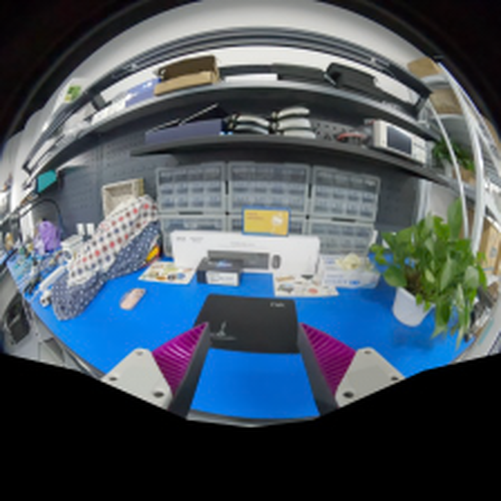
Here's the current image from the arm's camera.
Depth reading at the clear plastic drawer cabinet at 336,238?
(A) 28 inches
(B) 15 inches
A
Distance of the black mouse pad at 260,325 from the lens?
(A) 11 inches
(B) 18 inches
B
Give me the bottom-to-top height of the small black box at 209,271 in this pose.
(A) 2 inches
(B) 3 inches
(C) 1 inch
A
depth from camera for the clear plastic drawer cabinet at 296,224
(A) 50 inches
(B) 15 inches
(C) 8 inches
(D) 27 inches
D
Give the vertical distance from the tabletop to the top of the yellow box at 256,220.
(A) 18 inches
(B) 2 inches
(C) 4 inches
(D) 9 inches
D
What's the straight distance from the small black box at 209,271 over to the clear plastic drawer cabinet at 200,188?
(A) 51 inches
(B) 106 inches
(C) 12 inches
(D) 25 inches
C
